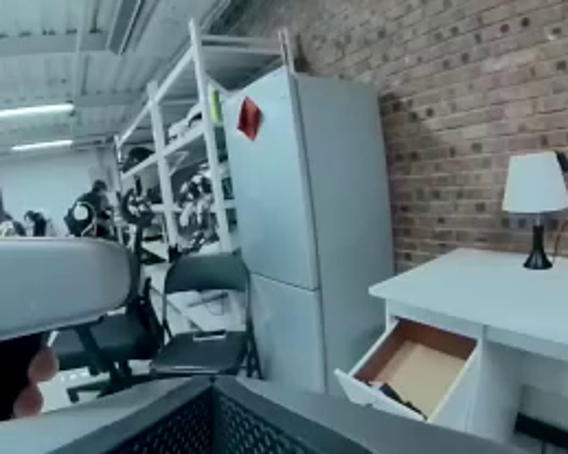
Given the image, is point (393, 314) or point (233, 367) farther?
point (233, 367)

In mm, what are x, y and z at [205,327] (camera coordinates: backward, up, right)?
(-2163, -689, -519)

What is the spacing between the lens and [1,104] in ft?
11.43

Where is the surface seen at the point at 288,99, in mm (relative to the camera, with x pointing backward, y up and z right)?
(-1175, 462, 25)

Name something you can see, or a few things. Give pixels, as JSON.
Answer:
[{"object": "lamp", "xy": [531, 187]}]

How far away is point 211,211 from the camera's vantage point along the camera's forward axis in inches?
67.23

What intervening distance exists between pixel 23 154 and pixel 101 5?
113.45 inches

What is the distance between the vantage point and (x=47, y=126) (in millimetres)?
3956

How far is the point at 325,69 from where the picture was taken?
1.77 m

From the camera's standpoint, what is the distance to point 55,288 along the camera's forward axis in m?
0.08

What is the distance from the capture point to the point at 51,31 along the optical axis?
2.38 m

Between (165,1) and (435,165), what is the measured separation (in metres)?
2.14

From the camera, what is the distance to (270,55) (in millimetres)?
1845

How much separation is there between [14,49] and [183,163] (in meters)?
2.06

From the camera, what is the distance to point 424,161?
1455 millimetres

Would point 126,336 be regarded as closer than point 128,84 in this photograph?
Yes

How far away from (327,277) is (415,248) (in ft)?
1.72

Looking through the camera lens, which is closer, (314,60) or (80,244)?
(80,244)
